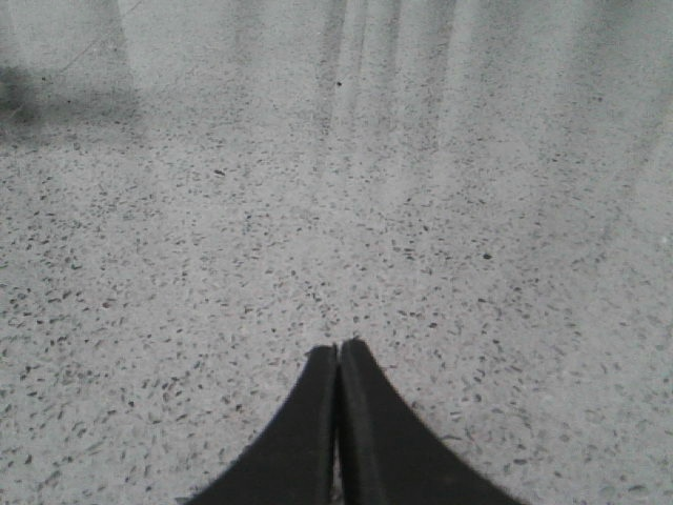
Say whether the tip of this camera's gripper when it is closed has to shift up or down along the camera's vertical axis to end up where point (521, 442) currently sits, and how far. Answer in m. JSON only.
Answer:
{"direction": "down", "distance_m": 0.023}

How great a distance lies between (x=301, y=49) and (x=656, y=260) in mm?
277

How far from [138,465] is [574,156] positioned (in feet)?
0.778

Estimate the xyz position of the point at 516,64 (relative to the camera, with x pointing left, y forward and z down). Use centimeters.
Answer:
(-12.3, 36.1, -12.3)

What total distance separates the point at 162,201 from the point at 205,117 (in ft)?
0.272

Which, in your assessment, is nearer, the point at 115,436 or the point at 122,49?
the point at 115,436

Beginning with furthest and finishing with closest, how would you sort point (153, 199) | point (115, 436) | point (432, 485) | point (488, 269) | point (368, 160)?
point (368, 160) > point (153, 199) > point (488, 269) > point (115, 436) > point (432, 485)

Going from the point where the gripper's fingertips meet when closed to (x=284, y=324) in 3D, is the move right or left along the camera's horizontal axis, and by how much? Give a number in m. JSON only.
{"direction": "left", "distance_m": 0.020}

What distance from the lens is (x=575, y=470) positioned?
135mm

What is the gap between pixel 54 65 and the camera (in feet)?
1.135

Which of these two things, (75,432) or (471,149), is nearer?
(75,432)

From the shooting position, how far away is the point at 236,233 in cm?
21.1

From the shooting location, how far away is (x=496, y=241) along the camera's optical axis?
20.9 centimetres

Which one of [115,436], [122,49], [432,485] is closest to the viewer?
[432,485]

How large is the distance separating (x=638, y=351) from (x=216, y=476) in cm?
13.4

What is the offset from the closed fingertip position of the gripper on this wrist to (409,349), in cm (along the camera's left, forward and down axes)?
(-2.1, 4.8, 0.3)

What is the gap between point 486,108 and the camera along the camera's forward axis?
306 mm

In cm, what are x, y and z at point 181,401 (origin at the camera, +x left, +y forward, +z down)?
(4.6, 15.0, 4.6)

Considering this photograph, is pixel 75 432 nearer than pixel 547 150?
Yes

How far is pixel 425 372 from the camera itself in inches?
6.22

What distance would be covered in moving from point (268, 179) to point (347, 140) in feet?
0.178

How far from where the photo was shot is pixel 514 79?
34.1cm

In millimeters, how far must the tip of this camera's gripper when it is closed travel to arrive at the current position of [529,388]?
68

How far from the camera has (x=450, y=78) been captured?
1.119ft

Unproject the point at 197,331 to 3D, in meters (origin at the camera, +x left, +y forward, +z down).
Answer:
(0.047, 0.170, 0.030)

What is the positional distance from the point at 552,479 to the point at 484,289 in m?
0.069

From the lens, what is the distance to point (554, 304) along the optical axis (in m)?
0.182
